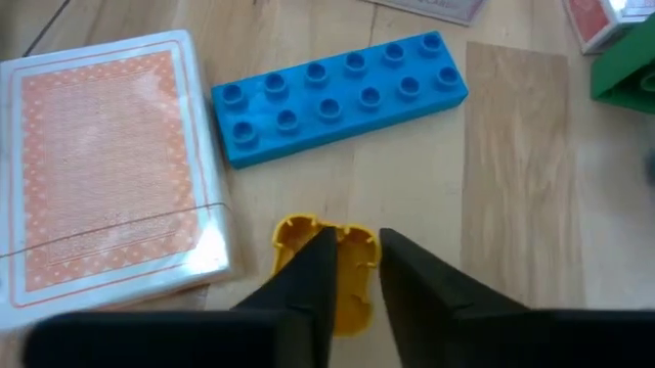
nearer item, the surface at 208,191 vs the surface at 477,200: The surface at 208,191.
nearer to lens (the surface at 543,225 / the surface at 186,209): The surface at 186,209.
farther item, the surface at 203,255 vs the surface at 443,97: The surface at 443,97.
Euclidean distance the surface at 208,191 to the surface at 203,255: 19mm.
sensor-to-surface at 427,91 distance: 128mm.
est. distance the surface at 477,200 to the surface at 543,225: 27mm.
